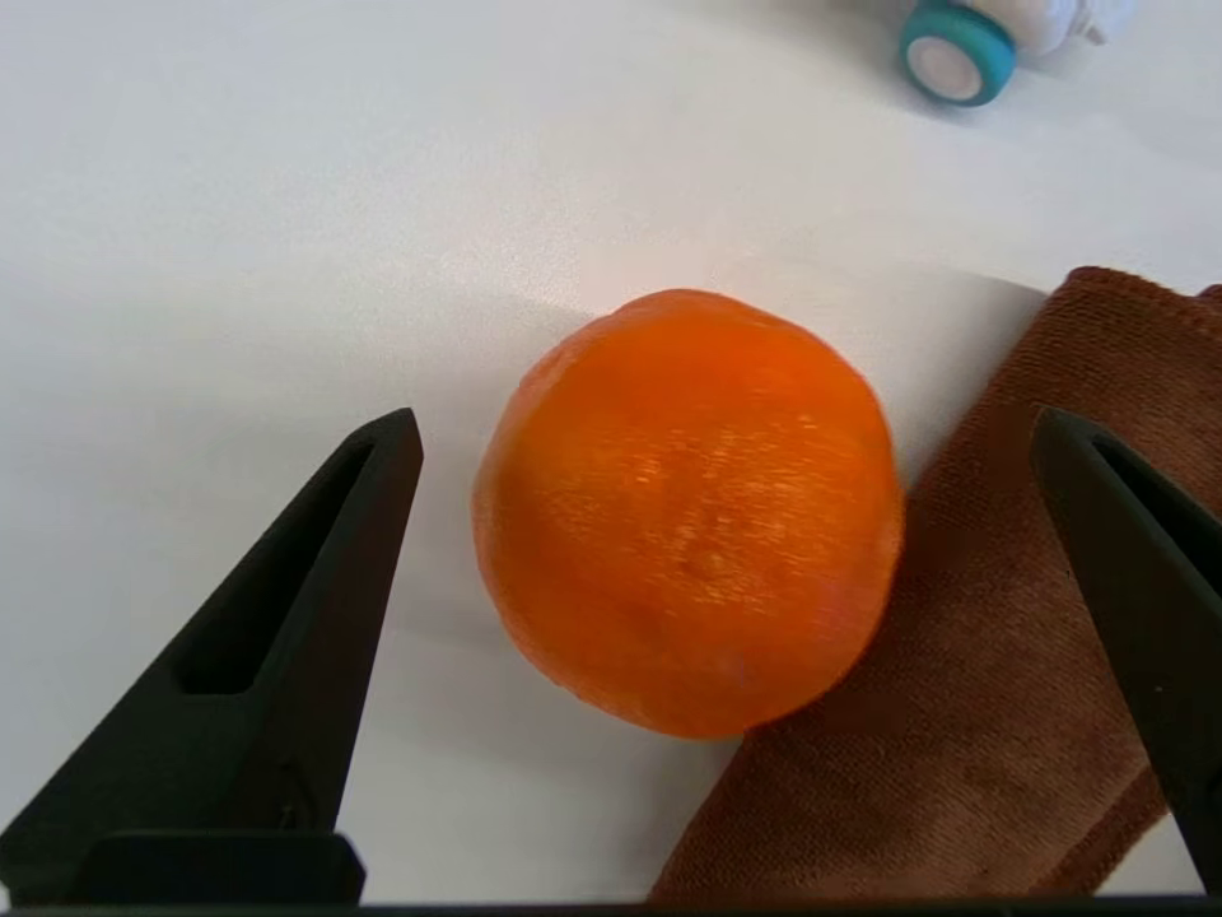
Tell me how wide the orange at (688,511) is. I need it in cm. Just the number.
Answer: 6.5
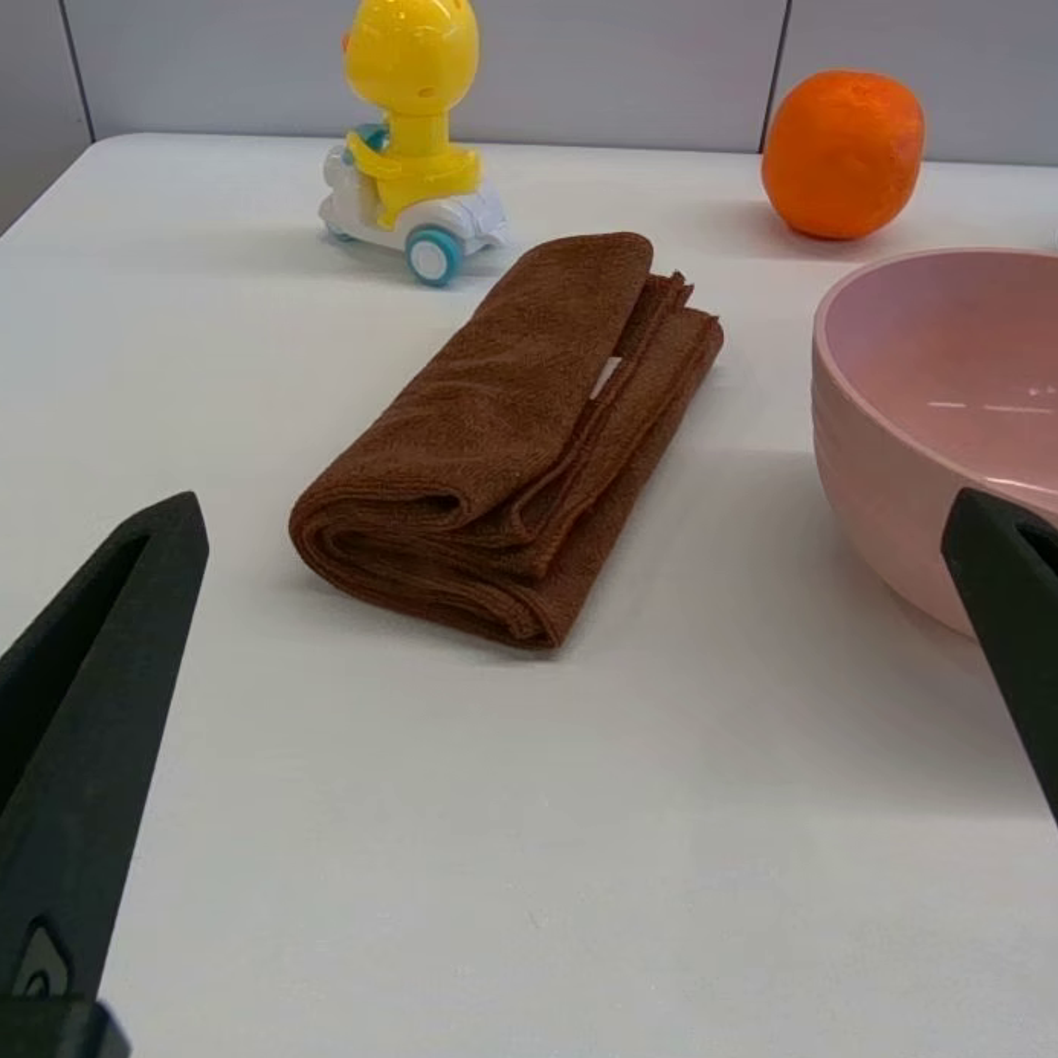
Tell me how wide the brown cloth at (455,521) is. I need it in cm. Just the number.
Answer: 8.2
